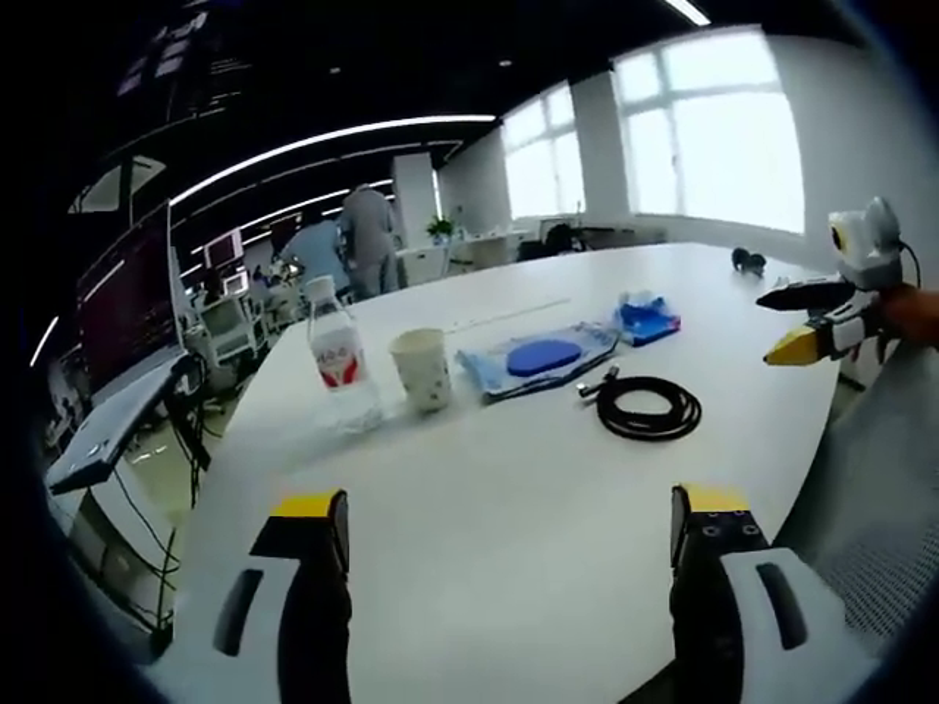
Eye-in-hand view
(1) A point one quarter of the way from the small blue packet at (x=646, y=317) toward the paper cup lies on which side of the small blue packet at (x=646, y=317), right or left?
Solution: left
(2) For someone standing behind the camera and facing the same way, is the small blue packet at (x=646, y=317) to their right or left of the paper cup?
Solution: right
